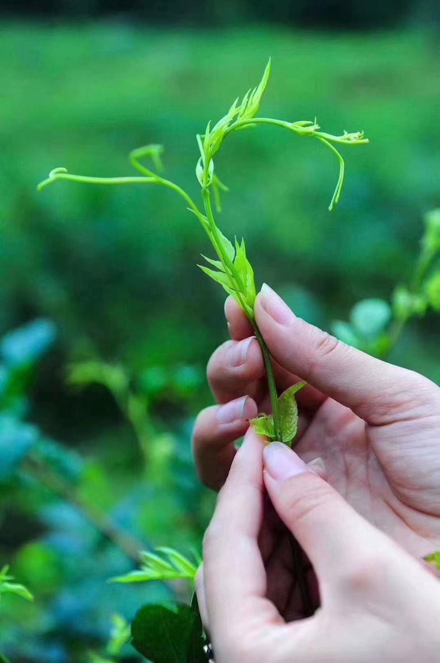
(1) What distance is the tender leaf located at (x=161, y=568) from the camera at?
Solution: 347 mm
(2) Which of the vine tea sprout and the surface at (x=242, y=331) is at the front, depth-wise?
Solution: The vine tea sprout
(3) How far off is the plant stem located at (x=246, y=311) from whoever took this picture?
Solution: 329 mm
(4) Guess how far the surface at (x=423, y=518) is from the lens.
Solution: 336 mm
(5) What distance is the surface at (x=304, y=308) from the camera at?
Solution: 496 mm
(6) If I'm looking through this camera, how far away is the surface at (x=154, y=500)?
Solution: 516 mm
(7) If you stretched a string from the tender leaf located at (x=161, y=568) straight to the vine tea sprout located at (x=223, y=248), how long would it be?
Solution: 113 mm
